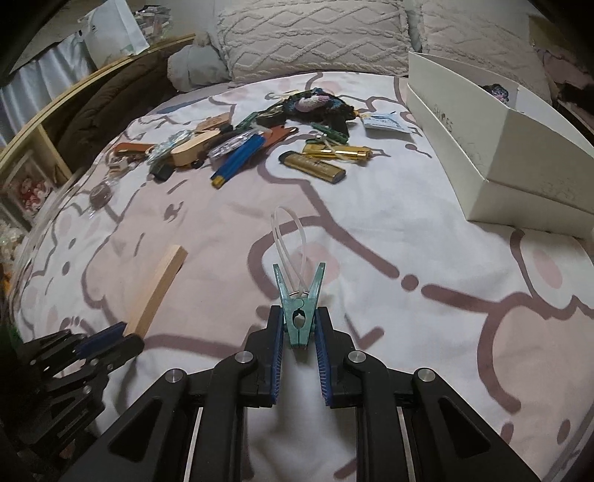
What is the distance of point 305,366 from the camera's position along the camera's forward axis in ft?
0.41

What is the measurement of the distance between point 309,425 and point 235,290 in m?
0.10

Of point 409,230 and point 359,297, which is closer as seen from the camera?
point 359,297

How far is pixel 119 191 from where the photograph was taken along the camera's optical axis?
30.6 cm

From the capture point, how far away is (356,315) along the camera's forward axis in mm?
141

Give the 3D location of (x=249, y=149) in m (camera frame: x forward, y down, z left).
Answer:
(0.253, -0.129, 0.060)

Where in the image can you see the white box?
(494, 148)

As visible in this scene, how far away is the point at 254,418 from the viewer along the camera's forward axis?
107 mm

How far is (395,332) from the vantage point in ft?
0.42

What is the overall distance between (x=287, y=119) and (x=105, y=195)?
0.34 meters

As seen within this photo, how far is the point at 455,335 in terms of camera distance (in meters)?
0.12

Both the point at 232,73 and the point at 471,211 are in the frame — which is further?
the point at 232,73

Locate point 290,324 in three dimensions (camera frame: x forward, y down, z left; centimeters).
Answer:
(11.0, 3.4, 0.4)

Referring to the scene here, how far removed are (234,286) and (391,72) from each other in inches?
32.10

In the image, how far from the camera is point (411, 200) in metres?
0.19

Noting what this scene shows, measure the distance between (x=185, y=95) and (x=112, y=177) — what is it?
61.2 cm

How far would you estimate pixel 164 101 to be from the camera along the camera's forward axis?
704 millimetres

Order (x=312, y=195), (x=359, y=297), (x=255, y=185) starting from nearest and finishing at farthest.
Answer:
(x=359, y=297) < (x=312, y=195) < (x=255, y=185)
